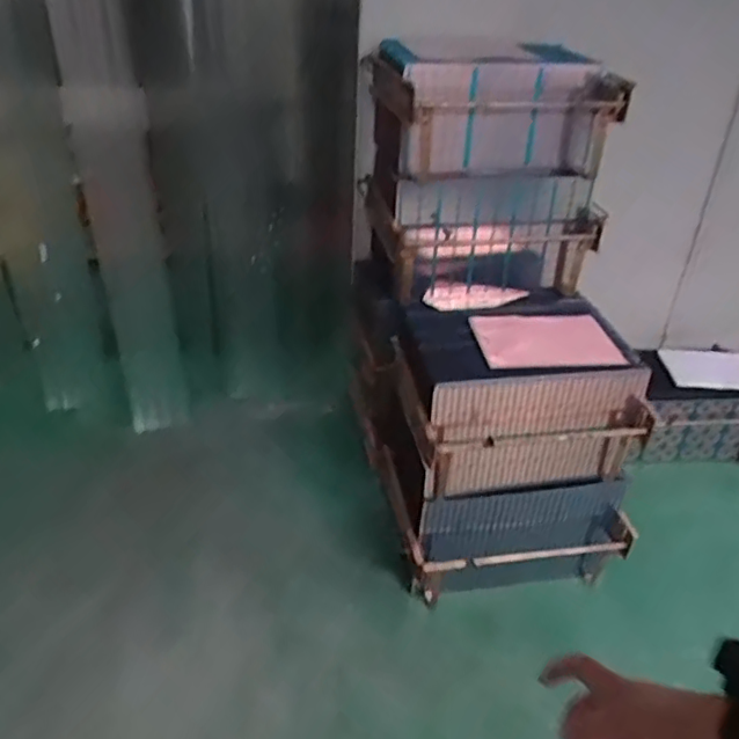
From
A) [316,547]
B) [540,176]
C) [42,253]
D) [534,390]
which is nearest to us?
[534,390]

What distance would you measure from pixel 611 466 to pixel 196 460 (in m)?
1.327

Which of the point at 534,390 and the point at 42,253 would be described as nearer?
the point at 534,390

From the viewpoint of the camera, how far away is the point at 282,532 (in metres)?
2.213

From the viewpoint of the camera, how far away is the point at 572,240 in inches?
68.11

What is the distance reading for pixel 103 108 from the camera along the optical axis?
1744 millimetres

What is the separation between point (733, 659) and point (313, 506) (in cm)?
168.2

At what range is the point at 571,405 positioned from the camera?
1.492 m

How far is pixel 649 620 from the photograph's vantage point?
1939mm

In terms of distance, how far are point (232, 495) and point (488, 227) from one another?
3.954 ft

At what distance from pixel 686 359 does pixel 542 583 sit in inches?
33.89

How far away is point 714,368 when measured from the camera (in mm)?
2184

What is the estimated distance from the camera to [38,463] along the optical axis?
2.400 m

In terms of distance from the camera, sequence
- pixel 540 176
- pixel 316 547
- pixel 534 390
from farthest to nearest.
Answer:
1. pixel 316 547
2. pixel 540 176
3. pixel 534 390

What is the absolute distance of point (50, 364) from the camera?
2.105m

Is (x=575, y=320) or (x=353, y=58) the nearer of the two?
(x=575, y=320)

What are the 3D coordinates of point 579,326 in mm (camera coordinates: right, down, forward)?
(482, -100, 1559)

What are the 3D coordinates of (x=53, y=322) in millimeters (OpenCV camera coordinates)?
(-940, -140, 2025)

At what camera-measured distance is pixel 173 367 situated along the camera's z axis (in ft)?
7.006

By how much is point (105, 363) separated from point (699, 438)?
1.867m

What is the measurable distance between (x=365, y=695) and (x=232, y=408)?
1009 millimetres

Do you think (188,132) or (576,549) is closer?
(576,549)

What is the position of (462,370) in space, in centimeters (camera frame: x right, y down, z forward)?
(21.7, 0.1, 158.0)
